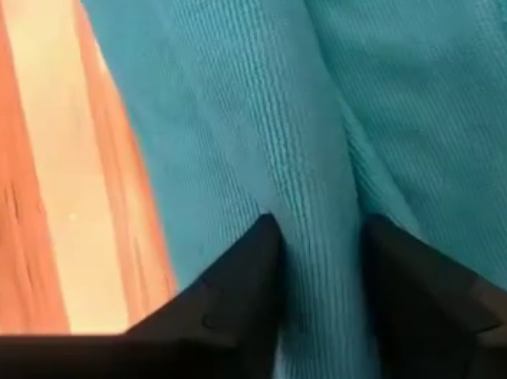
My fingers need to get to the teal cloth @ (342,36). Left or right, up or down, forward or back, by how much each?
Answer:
3 millimetres right; 44 millimetres up; 21 millimetres forward
